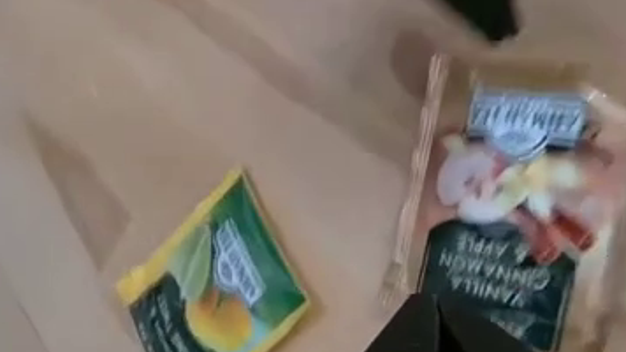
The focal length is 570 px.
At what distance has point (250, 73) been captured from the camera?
0.732ft

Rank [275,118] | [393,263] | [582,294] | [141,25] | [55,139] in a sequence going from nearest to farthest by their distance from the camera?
[582,294], [393,263], [275,118], [141,25], [55,139]

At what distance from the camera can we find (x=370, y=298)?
173 millimetres

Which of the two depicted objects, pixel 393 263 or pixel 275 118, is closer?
pixel 393 263

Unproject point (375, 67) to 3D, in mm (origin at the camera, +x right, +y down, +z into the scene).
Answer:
(21, -35, 187)

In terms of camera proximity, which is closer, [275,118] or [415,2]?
[415,2]

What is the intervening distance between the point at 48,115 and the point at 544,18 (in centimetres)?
25.0

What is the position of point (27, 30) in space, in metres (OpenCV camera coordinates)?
(-0.153, -0.078, 0.337)

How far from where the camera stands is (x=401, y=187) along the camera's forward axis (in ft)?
0.567

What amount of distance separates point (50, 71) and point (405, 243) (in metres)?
0.229

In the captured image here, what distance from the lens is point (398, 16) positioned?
185 mm

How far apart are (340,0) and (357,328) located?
11.1cm

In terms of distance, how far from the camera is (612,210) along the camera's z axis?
132 mm

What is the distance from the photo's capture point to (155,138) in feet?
0.828

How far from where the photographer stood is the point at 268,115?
0.214 metres

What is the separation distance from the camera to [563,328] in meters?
0.135

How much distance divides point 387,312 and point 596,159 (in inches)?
2.90

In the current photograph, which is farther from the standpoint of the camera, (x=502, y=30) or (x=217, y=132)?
(x=217, y=132)

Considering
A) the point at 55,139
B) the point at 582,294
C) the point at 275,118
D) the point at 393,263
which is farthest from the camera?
the point at 55,139

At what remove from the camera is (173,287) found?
8.97 inches

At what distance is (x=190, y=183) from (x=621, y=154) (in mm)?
160

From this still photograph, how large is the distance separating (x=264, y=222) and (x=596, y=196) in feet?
0.369

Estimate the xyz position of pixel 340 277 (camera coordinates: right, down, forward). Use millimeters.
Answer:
(9, 33, 182)
